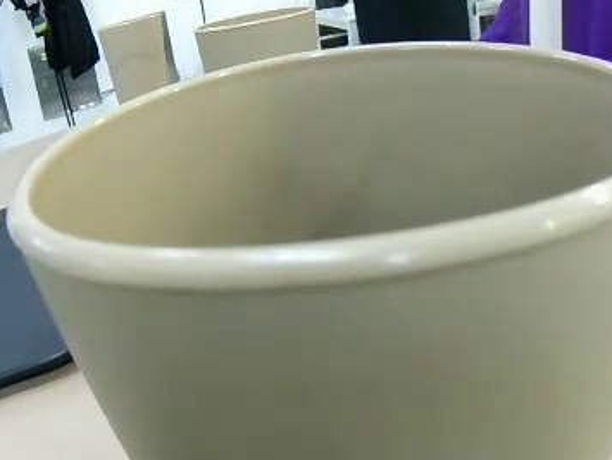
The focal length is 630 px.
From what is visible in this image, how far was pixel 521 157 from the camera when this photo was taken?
0.100 meters

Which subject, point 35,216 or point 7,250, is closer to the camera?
point 35,216

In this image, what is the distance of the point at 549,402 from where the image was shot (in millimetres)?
54

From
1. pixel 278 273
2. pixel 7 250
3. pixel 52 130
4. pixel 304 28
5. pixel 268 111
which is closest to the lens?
pixel 278 273

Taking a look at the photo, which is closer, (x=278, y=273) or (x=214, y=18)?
(x=278, y=273)

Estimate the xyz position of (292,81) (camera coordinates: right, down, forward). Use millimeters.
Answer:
(-3, -27, 112)

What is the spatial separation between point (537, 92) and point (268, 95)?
47 mm

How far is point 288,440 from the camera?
0.177 ft

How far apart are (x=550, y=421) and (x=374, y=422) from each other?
18 mm

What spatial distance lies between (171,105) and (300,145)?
0.083 feet

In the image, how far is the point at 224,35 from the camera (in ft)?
1.306

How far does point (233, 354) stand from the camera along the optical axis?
0.050 m

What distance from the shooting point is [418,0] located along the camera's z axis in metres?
2.068

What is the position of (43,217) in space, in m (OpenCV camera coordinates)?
(-0.032, -0.002, 0.073)

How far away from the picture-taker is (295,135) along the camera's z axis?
115 millimetres

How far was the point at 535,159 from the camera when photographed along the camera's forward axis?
98mm

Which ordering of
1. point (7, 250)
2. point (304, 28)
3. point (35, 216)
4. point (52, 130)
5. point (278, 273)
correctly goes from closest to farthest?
1. point (278, 273)
2. point (35, 216)
3. point (304, 28)
4. point (7, 250)
5. point (52, 130)

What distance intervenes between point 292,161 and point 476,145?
0.110 feet

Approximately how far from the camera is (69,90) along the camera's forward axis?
12.546 feet

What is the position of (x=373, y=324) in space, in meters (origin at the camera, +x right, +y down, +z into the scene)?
(0.005, 0.007, 0.047)

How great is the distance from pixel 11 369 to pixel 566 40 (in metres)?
0.525
